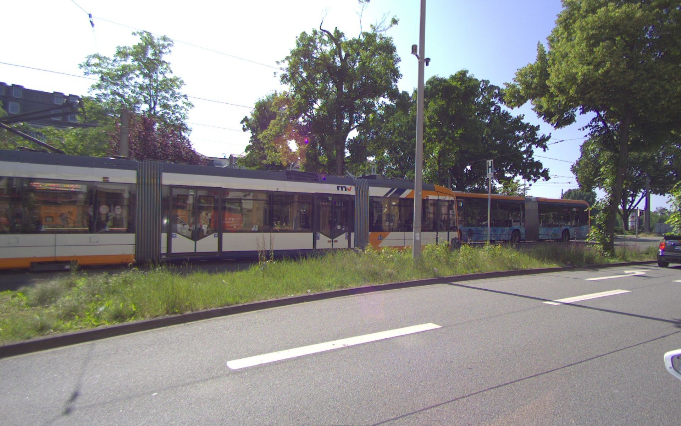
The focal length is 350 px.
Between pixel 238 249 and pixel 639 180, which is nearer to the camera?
pixel 238 249

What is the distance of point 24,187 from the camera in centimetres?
942

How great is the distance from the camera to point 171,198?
36.5 ft

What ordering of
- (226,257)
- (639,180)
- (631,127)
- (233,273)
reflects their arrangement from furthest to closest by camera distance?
(639,180) → (631,127) → (226,257) → (233,273)

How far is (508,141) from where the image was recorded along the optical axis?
49.1 m

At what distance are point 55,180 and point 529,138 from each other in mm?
47235

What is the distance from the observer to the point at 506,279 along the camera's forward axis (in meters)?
8.79

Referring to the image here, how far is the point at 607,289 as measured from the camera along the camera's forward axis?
7.53m

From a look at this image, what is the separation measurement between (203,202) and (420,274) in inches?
360

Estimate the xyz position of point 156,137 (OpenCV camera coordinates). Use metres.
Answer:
(-12.44, -4.98, 23.36)

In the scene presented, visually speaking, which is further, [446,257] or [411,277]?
[446,257]

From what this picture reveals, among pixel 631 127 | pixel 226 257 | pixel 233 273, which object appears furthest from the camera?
pixel 631 127

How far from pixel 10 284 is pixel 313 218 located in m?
8.53

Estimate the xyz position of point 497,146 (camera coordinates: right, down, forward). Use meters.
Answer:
(20.95, -8.95, 47.28)

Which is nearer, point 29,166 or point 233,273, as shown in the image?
point 233,273

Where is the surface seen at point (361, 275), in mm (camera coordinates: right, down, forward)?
(438, 1355, 8264)

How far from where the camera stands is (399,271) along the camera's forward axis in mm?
8890

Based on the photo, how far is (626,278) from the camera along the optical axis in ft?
30.0

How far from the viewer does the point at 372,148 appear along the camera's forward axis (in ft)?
82.6

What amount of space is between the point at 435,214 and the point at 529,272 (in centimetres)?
670

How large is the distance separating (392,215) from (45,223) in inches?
535

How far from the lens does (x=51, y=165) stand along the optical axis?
9.68 meters

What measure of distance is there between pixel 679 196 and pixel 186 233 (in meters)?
26.1
